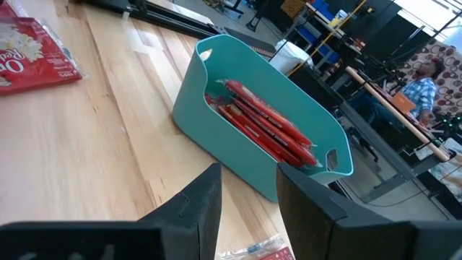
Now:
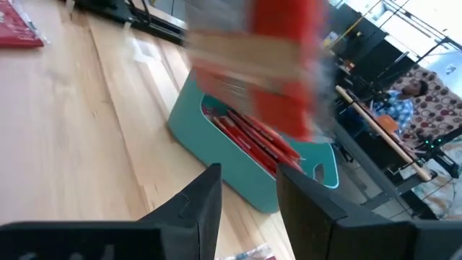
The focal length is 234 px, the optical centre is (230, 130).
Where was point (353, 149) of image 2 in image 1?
[366, 131]
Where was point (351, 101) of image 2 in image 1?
[363, 82]
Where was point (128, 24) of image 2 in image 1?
[127, 13]
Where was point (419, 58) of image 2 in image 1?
[435, 32]
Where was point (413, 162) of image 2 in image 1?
[429, 142]
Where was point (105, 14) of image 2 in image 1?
[101, 5]
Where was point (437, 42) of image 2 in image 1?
[455, 14]
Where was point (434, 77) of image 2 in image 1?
[453, 51]
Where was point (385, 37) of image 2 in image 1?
[399, 12]
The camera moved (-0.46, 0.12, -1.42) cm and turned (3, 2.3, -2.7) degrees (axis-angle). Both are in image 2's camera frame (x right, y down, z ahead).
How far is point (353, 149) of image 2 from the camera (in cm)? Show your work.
In image 1: (366, 131)
Lens distortion: small
With the camera's turn undone = (366, 131) rotated by (-3, -2.3, 2.7) degrees = (354, 149)
Shift in x = 354 - 353 = 1 px, too small to triangulate
Depth ≈ 246.0 cm
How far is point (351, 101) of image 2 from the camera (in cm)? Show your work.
In image 1: (363, 82)
Lens distortion: small
With the camera's turn undone = (363, 82) rotated by (-3, -2.3, 2.7) degrees = (352, 101)
Shift in x = 352 - 351 = 1 px, too small to triangulate
Depth ≈ 250.8 cm
